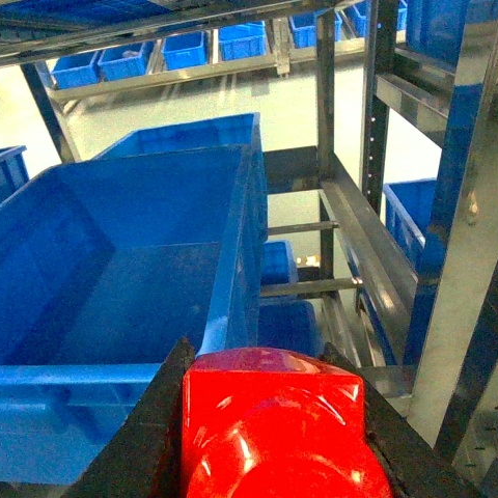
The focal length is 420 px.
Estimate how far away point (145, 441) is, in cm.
6.5
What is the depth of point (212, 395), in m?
0.069
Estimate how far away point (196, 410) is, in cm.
6.9
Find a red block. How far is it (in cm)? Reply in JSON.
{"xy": [278, 431], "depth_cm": 6.4}
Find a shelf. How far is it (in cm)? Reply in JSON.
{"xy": [470, 239], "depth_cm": 28.1}
